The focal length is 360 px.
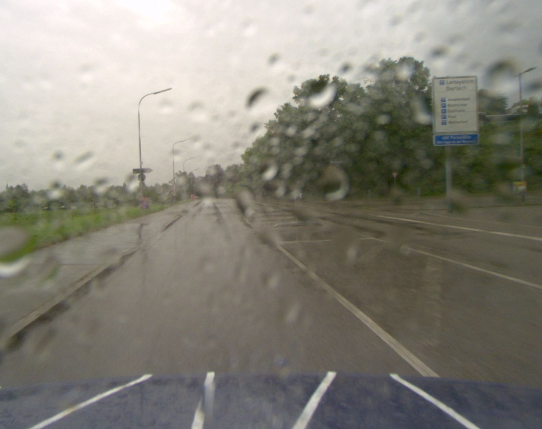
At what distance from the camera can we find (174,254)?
372 inches

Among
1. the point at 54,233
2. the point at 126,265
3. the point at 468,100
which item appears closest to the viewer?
the point at 126,265

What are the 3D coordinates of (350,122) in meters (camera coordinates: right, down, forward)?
(8.93, -11.02, 44.17)

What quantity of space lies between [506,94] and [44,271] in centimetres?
1824

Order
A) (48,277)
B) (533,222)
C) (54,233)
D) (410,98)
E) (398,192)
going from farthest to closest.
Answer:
1. (398,192)
2. (410,98)
3. (533,222)
4. (54,233)
5. (48,277)

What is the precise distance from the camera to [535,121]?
164 feet

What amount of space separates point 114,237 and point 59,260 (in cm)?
458

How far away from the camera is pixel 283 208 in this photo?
3059 cm

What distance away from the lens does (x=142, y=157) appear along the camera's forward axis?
78.6 feet

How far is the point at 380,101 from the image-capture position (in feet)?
134

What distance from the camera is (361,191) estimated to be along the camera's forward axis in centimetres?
4797

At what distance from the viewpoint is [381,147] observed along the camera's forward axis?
148 ft

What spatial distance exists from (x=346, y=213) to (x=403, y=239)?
34.3 ft

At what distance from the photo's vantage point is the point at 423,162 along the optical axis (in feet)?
158

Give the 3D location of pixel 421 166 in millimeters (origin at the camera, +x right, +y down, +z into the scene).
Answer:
(18102, -6180, 48257)

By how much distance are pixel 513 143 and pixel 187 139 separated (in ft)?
116

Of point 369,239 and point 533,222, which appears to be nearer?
point 369,239

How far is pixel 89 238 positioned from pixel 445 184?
39349 mm

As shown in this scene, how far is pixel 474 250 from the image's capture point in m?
9.56

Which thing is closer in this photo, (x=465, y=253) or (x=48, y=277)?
(x=48, y=277)

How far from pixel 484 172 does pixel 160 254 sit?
40.2 m

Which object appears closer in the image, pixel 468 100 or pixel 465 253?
pixel 465 253

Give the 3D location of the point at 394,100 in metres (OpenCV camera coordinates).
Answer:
(12.60, -12.26, 40.21)
